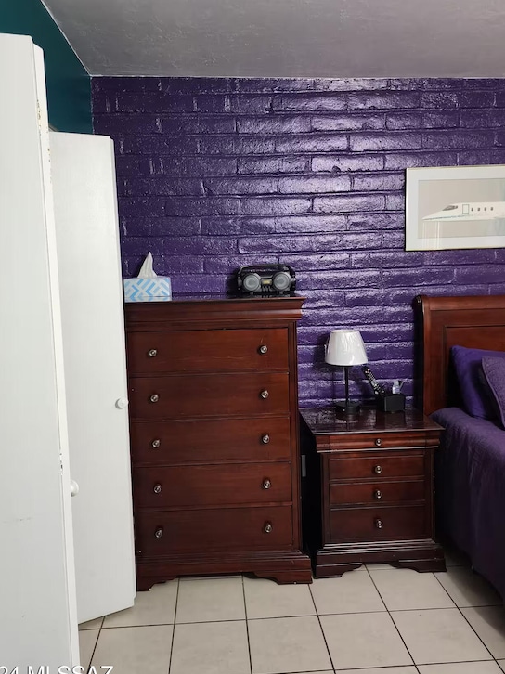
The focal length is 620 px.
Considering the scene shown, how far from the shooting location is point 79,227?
245 cm

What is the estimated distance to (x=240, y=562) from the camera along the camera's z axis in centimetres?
291

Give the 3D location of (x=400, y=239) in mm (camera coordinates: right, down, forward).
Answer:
(807, -529, 3374)

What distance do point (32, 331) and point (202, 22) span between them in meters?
1.66

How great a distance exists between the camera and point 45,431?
1384 mm

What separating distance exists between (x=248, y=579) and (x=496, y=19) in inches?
105

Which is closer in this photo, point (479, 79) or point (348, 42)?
point (348, 42)

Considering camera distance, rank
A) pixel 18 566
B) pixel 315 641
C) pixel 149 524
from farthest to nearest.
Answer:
pixel 149 524 > pixel 315 641 > pixel 18 566

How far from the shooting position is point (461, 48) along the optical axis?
282cm

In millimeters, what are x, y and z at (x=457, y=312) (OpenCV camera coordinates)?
(1089, -132, 3309)

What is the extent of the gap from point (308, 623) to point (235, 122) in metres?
2.40

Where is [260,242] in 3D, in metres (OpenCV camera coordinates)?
(0.04, -0.50, 3.31)

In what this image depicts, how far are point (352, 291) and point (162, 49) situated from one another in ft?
5.08

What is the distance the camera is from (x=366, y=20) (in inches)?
96.7

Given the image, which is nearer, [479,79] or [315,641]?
[315,641]

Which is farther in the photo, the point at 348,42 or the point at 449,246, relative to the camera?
the point at 449,246

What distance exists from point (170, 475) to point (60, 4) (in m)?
1.99

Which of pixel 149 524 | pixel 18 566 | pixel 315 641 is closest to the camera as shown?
pixel 18 566

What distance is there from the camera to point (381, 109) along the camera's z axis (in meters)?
3.28

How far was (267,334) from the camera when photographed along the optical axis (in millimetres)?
2816

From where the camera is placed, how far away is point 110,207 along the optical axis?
2.50 metres

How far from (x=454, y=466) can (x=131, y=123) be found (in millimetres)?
2344

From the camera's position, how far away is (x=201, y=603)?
275cm
